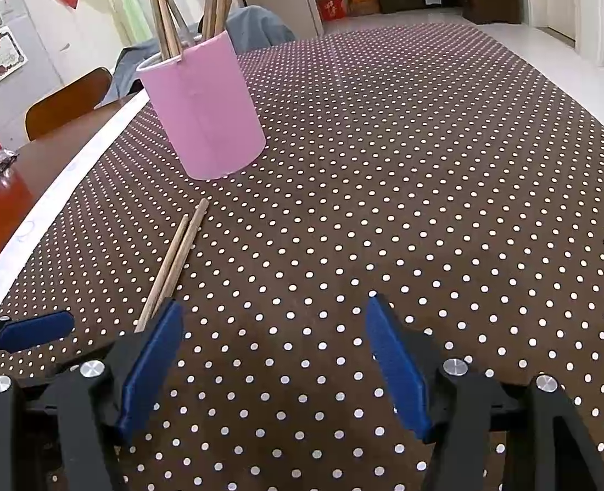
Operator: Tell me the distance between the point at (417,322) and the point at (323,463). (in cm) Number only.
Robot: 8.1
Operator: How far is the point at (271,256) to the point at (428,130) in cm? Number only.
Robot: 17.8
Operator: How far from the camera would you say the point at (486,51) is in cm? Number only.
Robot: 37.4
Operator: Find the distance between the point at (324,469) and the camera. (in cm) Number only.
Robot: 12.4
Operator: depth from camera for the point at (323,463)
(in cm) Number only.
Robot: 12.6
